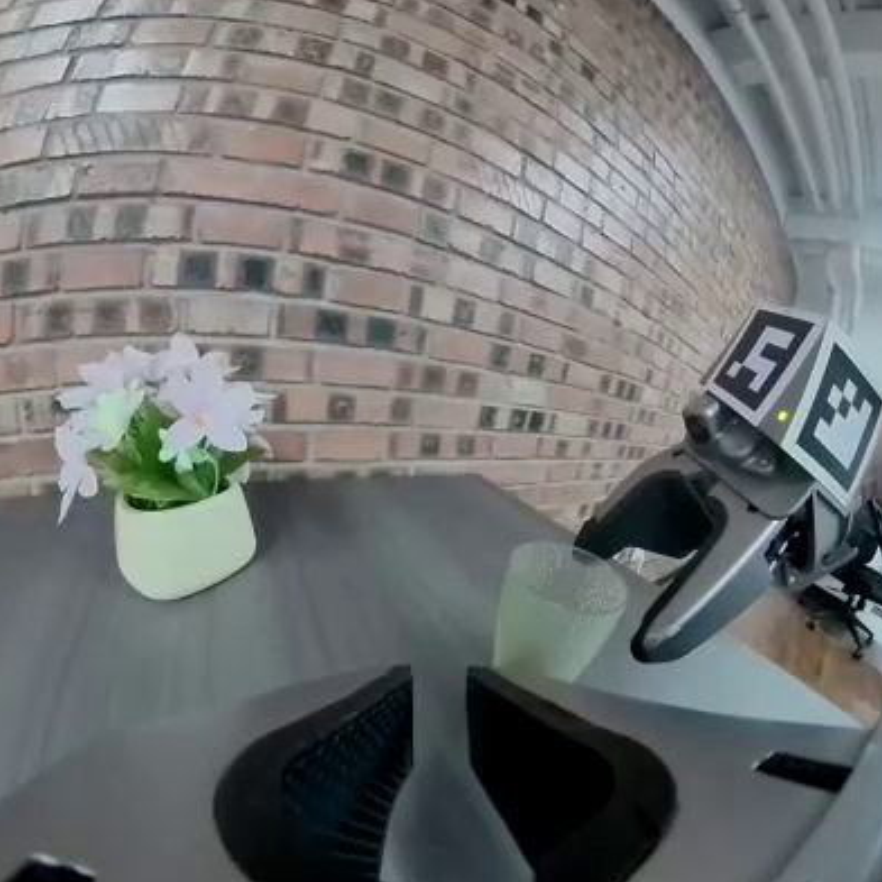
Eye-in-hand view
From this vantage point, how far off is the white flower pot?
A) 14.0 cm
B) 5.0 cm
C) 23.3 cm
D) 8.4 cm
C

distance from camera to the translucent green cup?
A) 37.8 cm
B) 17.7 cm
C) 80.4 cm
B

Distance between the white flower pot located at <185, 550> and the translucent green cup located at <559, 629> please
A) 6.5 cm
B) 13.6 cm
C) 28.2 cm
C

